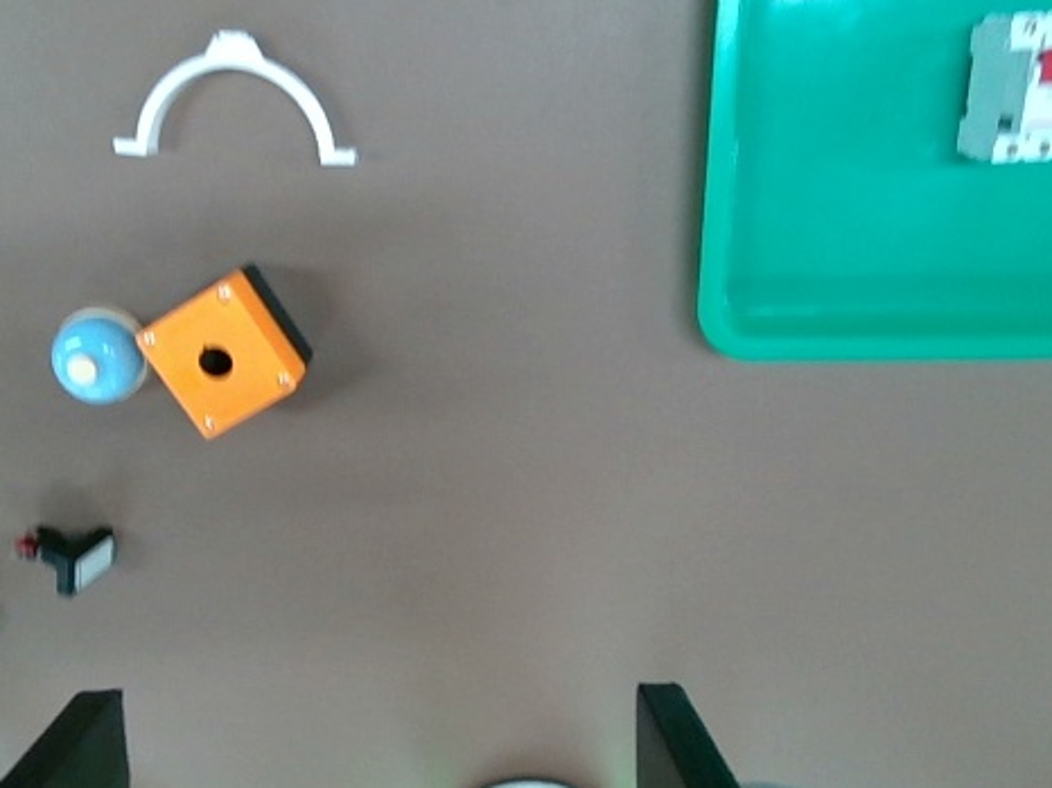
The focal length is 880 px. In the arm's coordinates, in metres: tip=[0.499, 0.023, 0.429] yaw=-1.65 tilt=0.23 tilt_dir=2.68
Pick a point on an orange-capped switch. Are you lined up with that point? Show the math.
Orange-capped switch: at (231, 353)
Where the gripper would land: (470, 264)
Gap right in the picture ≈ -0.144 m
Gap up in the picture ≈ -0.043 m
Picture right, in the arm's axes = (cos(yaw), sin(yaw)) = (cos(-1.65), sin(-1.65)) = (-0.079, -0.997)
Picture up, in the arm's axes = (-sin(yaw), cos(yaw)) = (0.997, -0.079)
Move = gap right × picture right + gap up × picture up = -0.144 × (-0.079, -0.997) + (-0.043) × (0.997, -0.079) = (-0.031, 0.147) m
Goal = tip + move = (0.499, 0.023) + (-0.031, 0.147) = (0.468, 0.170) m
Distance to move = √((-0.031)² + 0.147²) = 0.150 m
Lined up (within 0.02 m)? 0.150 ≥ 0.02, so no
